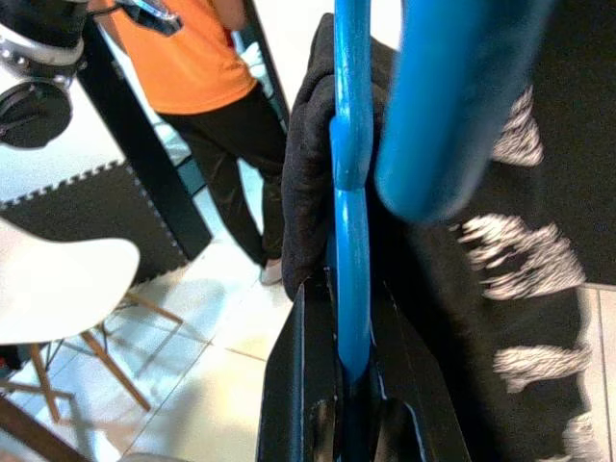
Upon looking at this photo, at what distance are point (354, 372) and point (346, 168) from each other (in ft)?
0.120

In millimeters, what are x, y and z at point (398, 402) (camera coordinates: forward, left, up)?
(64, -15, -29)

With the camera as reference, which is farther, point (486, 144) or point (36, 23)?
point (36, 23)

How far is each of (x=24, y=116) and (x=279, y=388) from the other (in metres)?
0.318

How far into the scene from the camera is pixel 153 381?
49.43 inches

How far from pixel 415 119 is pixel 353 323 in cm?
3.6

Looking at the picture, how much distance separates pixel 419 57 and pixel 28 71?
318 millimetres

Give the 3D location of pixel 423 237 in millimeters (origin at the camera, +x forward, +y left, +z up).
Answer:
(101, -30, -3)

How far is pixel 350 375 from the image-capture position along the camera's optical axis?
0.070 meters

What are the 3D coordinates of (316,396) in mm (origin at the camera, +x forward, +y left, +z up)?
(63, -1, -27)

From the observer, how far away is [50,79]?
0.937ft

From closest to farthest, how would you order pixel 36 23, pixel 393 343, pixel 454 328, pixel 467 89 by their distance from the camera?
pixel 467 89
pixel 393 343
pixel 454 328
pixel 36 23

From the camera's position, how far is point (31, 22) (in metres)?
0.263

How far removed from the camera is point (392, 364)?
6.9 centimetres

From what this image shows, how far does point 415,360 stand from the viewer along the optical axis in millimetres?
72

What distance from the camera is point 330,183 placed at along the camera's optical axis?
8.6 cm

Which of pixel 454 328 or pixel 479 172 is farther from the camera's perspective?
pixel 454 328

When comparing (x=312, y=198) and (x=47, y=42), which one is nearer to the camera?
(x=312, y=198)

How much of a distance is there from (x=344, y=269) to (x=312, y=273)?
0.082 feet

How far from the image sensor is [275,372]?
71 mm

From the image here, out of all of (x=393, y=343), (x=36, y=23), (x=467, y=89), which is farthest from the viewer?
(x=36, y=23)

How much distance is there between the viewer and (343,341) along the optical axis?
0.228 feet

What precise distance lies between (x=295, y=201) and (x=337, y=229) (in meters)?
0.026
